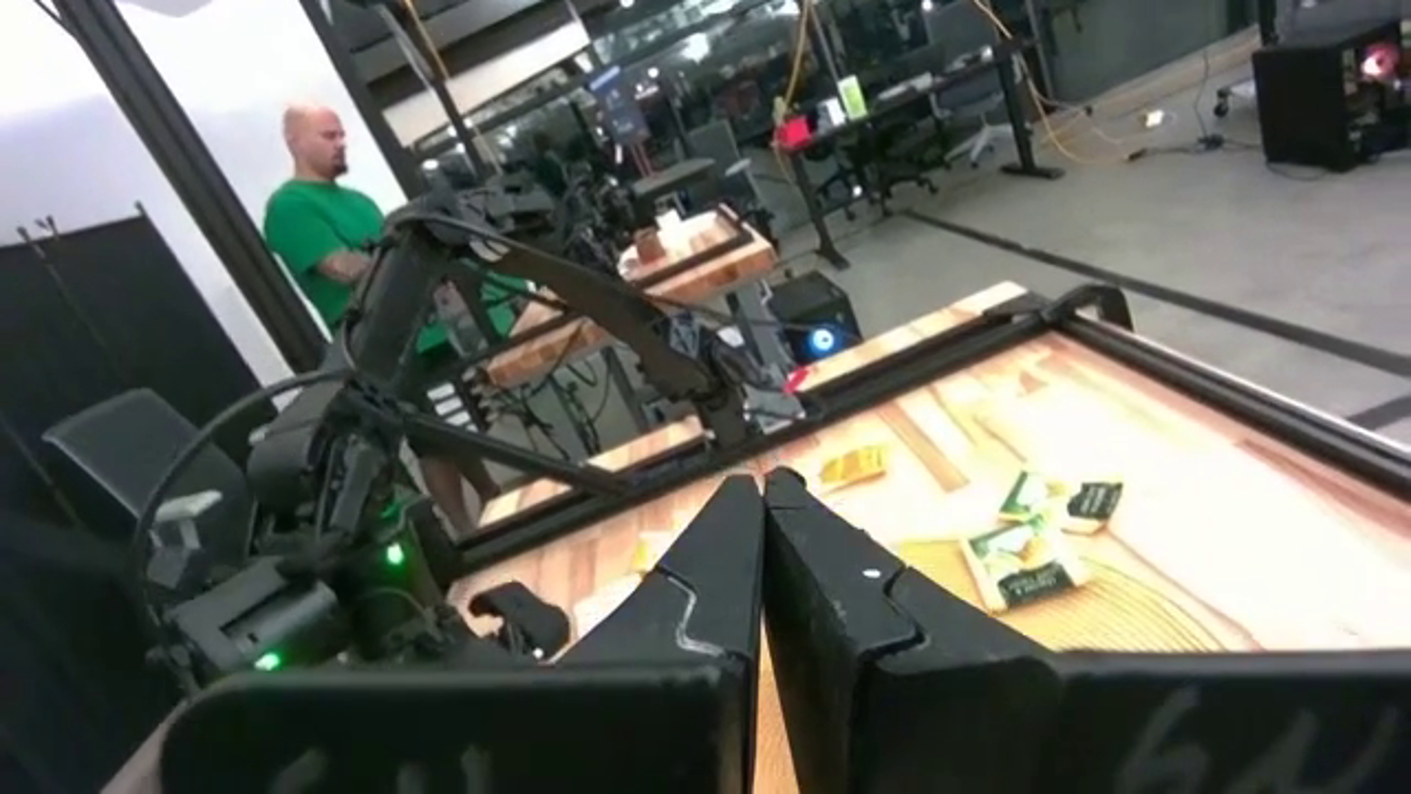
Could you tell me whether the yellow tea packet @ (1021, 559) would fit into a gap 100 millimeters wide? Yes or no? yes
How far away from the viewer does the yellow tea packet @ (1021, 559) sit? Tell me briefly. The yellow tea packet @ (1021, 559) lies at roughly 48.3 centimeters from the camera.
